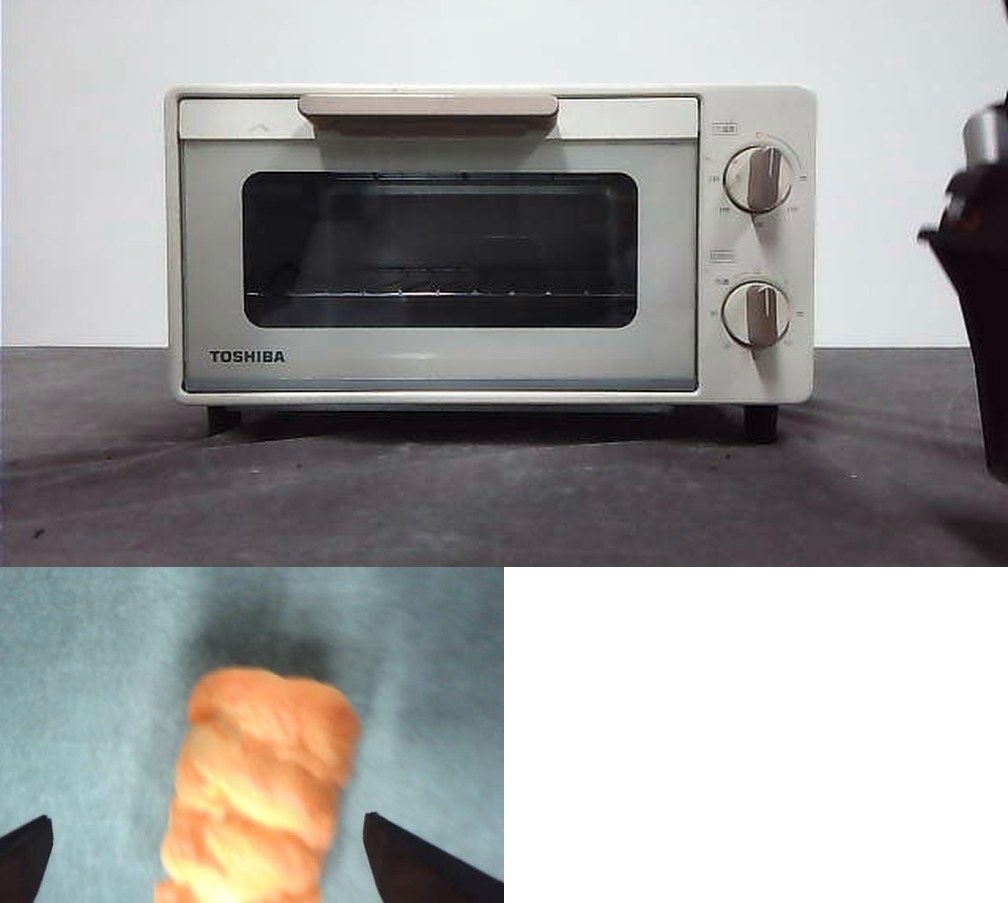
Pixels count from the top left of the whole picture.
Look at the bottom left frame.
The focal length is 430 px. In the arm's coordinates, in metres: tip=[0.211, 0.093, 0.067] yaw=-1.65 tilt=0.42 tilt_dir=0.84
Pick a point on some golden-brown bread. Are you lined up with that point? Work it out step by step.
Golden-brown bread: pixel (262, 813)
Going straight down, the gripper lands at: (218, 820)
Gap right in the picture ~ 0.013 m
Gap up in the picture ~ 0.003 m
Picture right, in the arm's axes = (cos(yaw), sin(yaw)) = (cos(-1.65), sin(-1.65)) = (-0.079, -0.997)
Picture up, in the arm's axes = (-sin(yaw), cos(yaw)) = (0.997, -0.079)
Move = gap right * picture right + gap up * picture up = 0.013 * (-0.079, -0.997) + 0.003 * (0.997, -0.079) = (0.002, -0.013) m
New position = tip + move = (0.211, 0.093) + (0.002, -0.013) = (0.213, 0.080) m
Length of the move = sqrt(0.002**2 + (-0.013)**2) = 0.013 m
Lined up (within 0.02 m)? 0.013 < 0.02, so yes
